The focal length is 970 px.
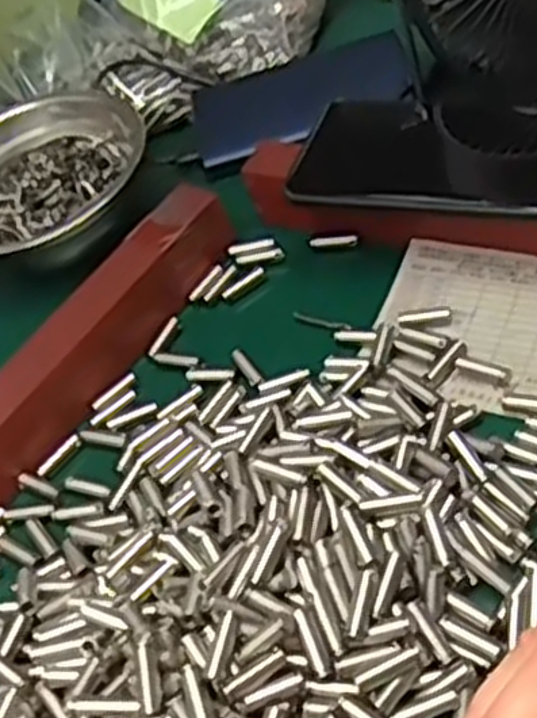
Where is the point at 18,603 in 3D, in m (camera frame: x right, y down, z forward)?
(-0.102, 0.101, 0.406)

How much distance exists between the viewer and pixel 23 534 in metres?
0.44

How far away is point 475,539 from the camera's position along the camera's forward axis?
0.36 m

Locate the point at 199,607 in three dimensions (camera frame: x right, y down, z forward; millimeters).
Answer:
(-25, 90, 351)

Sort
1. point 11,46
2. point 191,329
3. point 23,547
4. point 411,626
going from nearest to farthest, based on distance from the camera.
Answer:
1. point 411,626
2. point 23,547
3. point 191,329
4. point 11,46

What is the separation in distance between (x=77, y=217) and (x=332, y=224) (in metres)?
0.13

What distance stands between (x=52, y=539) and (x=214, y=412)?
9.1 centimetres

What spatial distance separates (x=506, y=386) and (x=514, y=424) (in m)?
0.02

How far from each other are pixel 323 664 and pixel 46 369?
20.9 cm

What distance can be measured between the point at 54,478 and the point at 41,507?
0.054 feet

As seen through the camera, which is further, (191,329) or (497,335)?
(191,329)

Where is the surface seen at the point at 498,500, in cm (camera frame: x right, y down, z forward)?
(9.1, 5.6, 37.5)

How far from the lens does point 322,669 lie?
334mm

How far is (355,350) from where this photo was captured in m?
0.46

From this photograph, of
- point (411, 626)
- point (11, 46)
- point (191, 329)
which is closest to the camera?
point (411, 626)

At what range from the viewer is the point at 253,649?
338 mm

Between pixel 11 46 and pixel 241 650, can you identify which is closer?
pixel 241 650

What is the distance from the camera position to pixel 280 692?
13.00 inches

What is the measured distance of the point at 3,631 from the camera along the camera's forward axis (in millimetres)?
404

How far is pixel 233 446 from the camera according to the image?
1.379 ft

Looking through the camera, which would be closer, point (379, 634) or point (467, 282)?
point (379, 634)

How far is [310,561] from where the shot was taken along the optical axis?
35.5 centimetres

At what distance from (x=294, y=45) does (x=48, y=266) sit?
0.664 feet
